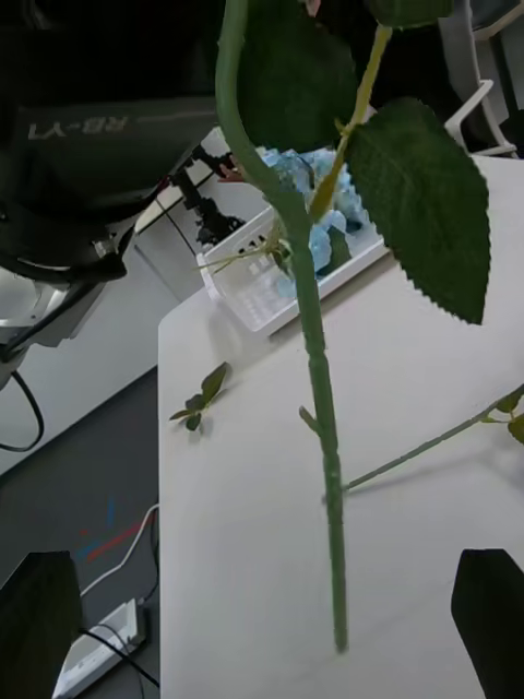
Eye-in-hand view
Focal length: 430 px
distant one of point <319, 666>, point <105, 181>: Point <319, 666>
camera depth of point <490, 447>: 15 in
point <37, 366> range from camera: 101 in
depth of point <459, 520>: 13 in
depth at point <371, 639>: 12 in
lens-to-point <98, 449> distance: 96 in
